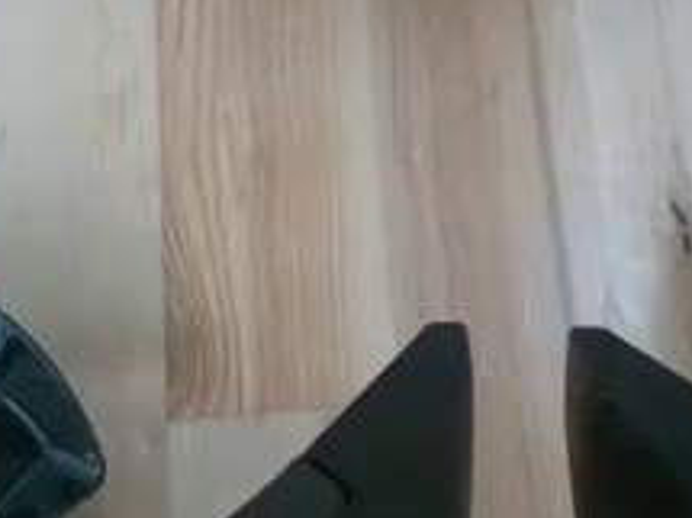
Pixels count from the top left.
Pixel x=420, y=387 is how far from the camera? Measure in cm. Answer: 8.9
please estimate depth for pixel x=423, y=239
Measure in cm. Answer: 20.7
Can you tell if pixel x=207, y=384 is more than 10 cm away from the camera? Answer: yes
Give me the range from the camera to pixel x=149, y=27. Measure in cm. Answer: 22.0
Guess how far pixel x=188, y=159 is from the lens. Measure in cm. Answer: 21.3
Given 9.9 cm, is pixel x=442, y=255 nearer the camera than that? Answer: no
